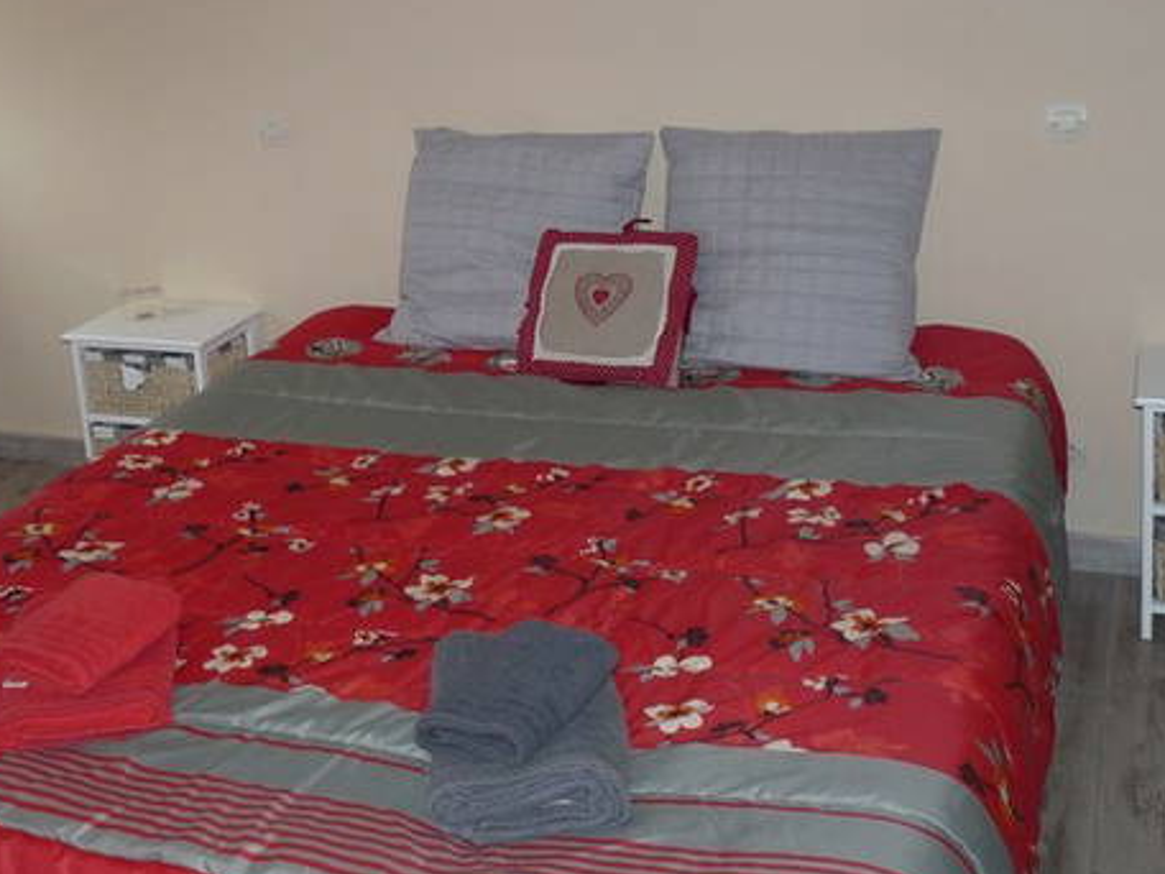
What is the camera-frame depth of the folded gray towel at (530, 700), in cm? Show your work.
Opposite edges: (428, 689), (615, 689)
True size across the view ≈ 20.5 cm
Apparent size = 615 - 428 = 187 px
Focal length ≈ 1570 px
Distance = focal length * true size / apparent size = 1570 * 20.5 / 187 = 172.1 cm
